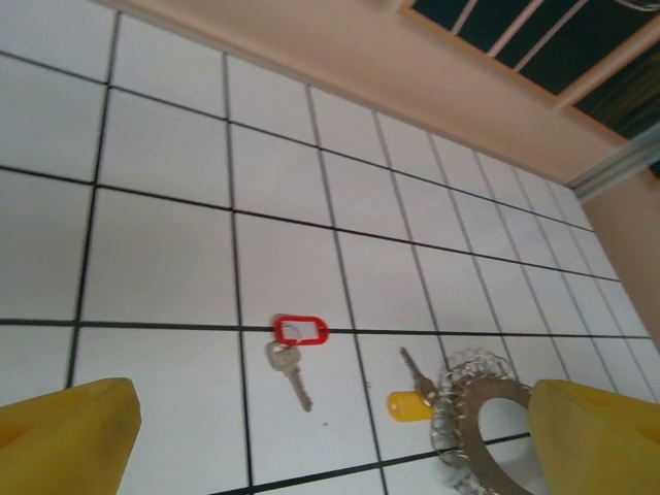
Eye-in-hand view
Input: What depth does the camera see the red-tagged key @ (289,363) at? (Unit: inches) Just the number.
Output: 11.6
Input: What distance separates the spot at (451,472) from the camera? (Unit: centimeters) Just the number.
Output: 32.3
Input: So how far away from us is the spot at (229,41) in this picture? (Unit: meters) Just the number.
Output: 0.441
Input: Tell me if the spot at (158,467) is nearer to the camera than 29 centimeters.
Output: Yes
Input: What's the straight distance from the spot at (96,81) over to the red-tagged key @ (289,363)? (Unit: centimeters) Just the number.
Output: 26.8
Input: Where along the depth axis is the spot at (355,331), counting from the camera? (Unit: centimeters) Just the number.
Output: 34.0
